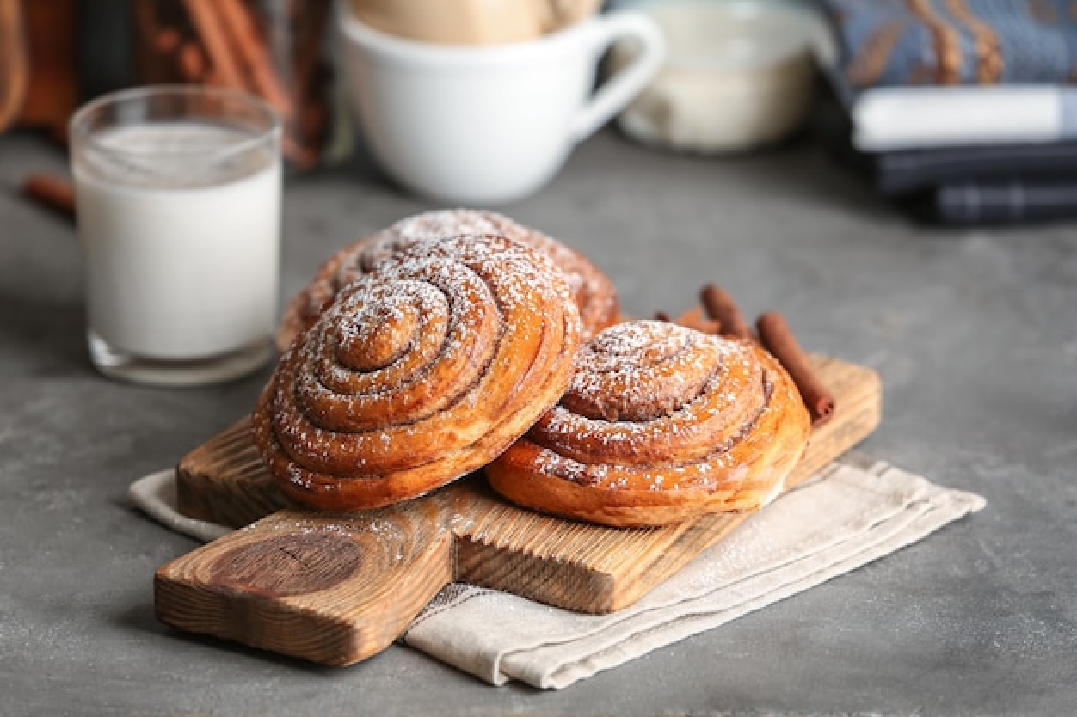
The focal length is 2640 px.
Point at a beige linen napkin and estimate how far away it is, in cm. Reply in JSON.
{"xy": [675, 607], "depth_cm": 74.1}
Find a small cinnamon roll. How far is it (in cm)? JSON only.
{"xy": [661, 430], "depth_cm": 74.9}
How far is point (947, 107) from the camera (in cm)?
102.7
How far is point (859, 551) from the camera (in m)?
0.775
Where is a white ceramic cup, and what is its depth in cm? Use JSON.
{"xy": [489, 104], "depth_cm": 102.1}
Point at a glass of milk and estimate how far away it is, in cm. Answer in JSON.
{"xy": [178, 231], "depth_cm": 85.9}
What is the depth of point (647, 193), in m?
1.078
